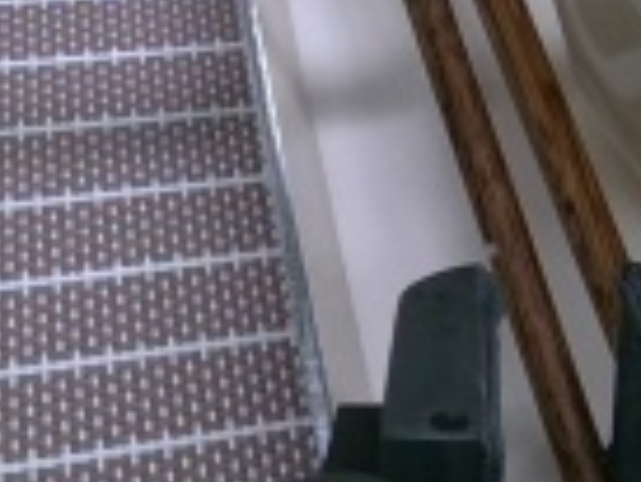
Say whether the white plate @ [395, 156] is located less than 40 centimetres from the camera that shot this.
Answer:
Yes.
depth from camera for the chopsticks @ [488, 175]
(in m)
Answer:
Looks like 0.142 metres.
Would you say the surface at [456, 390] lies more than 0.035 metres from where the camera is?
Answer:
Yes.
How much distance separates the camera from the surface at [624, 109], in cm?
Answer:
The camera is 11.8 centimetres from the surface at [624, 109].
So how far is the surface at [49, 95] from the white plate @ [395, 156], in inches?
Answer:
Close to 2.0 inches.
